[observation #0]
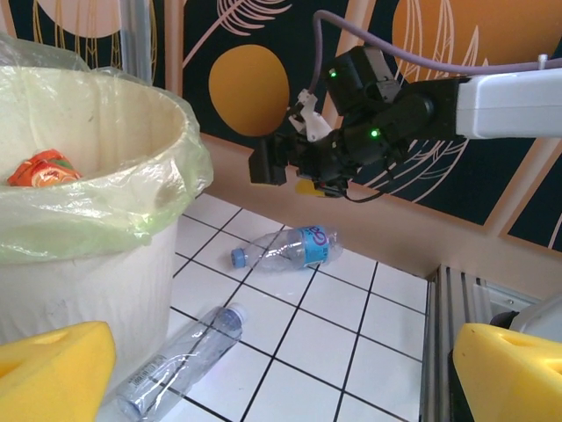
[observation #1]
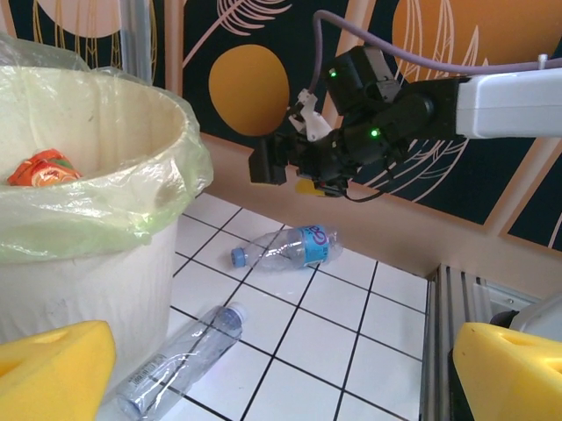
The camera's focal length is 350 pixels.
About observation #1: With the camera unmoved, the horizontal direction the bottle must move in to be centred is right.
